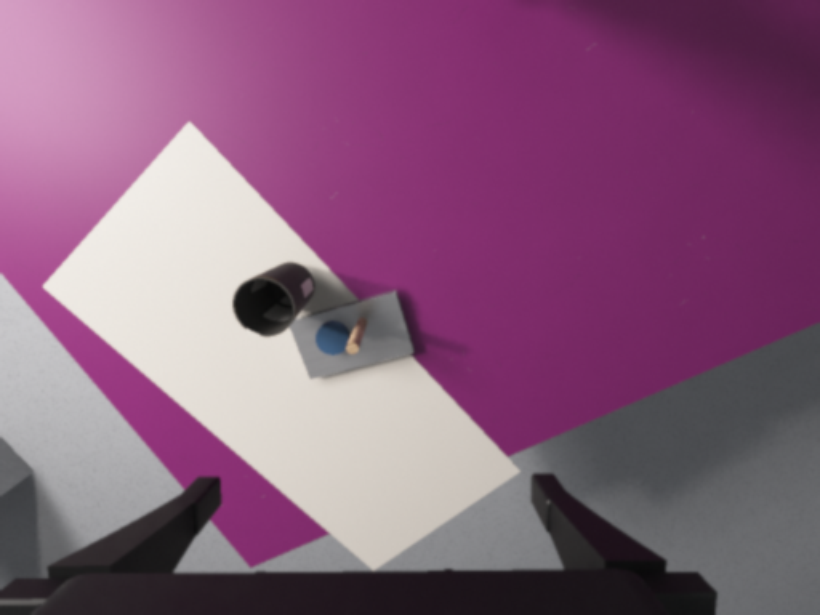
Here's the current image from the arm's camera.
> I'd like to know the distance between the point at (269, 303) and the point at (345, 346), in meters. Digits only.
0.081
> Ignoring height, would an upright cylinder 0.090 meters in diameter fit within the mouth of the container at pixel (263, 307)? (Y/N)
N
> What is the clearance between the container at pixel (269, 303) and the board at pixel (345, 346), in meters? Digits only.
0.010
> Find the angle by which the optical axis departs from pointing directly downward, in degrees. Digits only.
17
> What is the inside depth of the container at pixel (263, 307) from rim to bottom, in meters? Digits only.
0.075
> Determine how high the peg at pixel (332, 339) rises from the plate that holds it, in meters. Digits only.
0.010
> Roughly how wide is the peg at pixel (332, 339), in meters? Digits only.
0.032
